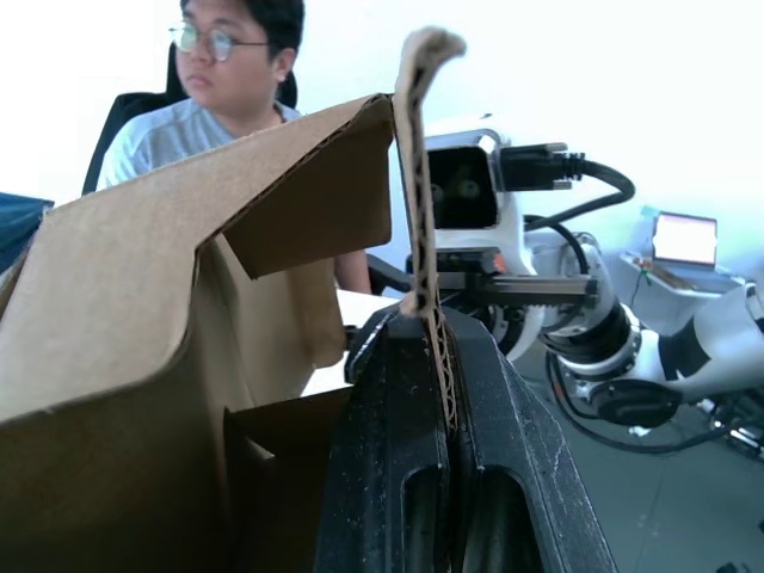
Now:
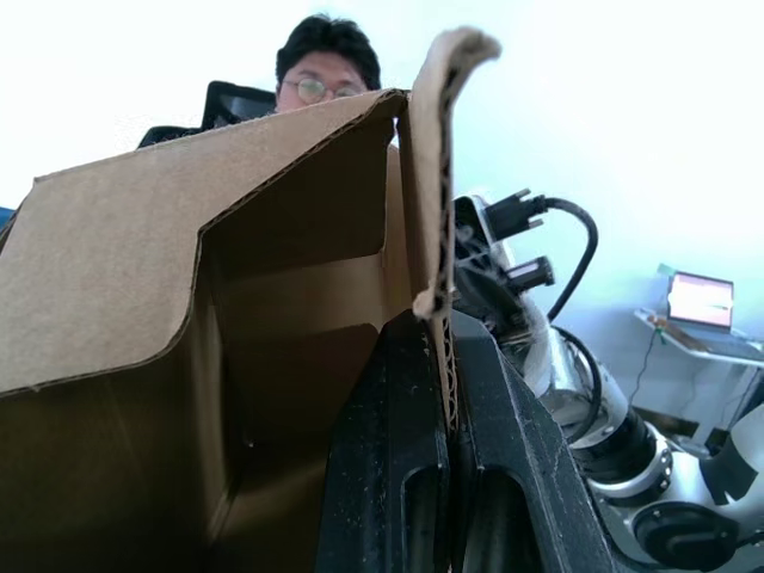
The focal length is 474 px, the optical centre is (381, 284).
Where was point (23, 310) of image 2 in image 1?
moved
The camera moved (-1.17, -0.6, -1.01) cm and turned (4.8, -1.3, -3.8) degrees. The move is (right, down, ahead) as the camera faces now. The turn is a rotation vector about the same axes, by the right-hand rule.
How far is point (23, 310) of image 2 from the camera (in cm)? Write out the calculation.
In image 1: it moved, so can't triangulate
Depth by eye ~ 6.7 cm
